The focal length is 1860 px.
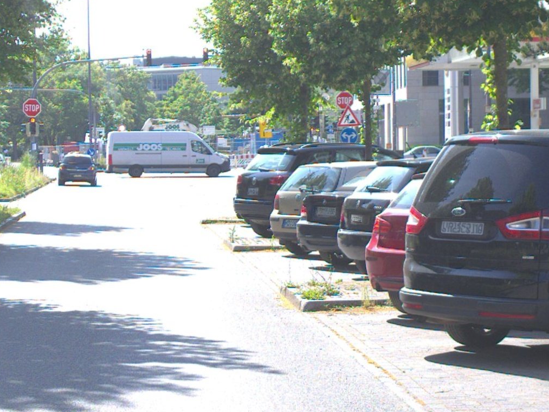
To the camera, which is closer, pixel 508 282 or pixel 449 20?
pixel 508 282

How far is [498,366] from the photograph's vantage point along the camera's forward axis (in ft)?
42.9

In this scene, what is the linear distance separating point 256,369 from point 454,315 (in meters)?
2.12

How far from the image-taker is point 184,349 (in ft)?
45.9

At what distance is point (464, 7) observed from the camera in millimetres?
19220

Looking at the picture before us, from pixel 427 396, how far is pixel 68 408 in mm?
2279

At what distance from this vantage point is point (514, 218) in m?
13.3

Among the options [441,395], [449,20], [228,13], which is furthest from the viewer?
[228,13]

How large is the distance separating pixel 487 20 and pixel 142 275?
5.14 m

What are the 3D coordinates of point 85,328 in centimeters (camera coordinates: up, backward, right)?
(-101, -1537, -157)

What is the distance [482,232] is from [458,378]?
149cm

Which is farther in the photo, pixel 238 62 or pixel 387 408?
pixel 238 62

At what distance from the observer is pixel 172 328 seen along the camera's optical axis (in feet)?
51.3

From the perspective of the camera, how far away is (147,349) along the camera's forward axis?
1405 cm

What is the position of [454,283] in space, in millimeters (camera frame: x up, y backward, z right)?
(-565, -13762, 1327)

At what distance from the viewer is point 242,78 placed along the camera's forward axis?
42.8 meters

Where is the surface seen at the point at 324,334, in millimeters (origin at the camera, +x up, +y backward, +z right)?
(-1042, -15225, 406)

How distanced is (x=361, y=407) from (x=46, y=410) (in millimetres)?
1849

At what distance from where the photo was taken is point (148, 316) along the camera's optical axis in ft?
54.5

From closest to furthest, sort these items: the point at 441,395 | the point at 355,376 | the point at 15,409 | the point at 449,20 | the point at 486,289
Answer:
the point at 15,409
the point at 441,395
the point at 355,376
the point at 486,289
the point at 449,20

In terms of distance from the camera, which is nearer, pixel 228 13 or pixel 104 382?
pixel 104 382

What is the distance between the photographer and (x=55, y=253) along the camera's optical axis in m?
25.6

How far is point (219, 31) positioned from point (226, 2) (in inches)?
30.4
